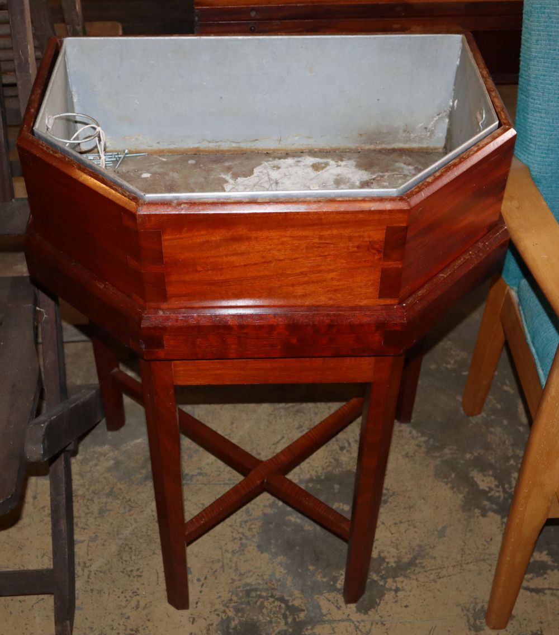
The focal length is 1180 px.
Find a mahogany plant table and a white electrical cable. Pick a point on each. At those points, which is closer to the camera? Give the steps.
Mahogany plant table: at (262, 307), depth ≈ 145.6 cm
White electrical cable: at (85, 126), depth ≈ 170.9 cm
Depths: 145.6 < 170.9
Closer: mahogany plant table
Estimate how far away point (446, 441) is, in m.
2.15
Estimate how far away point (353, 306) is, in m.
1.46
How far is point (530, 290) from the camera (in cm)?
180.4
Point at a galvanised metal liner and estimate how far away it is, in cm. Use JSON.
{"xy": [269, 113], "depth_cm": 180.0}
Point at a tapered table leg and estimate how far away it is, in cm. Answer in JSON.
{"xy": [370, 471], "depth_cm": 165.4}
